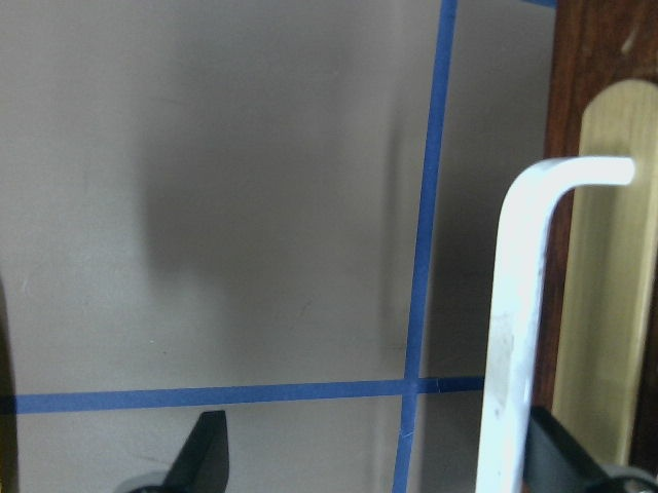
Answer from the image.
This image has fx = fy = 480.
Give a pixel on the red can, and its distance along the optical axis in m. not visible
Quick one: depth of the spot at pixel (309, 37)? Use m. 0.251 meters
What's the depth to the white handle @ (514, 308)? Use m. 0.133 meters
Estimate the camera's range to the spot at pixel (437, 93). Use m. 0.275 meters
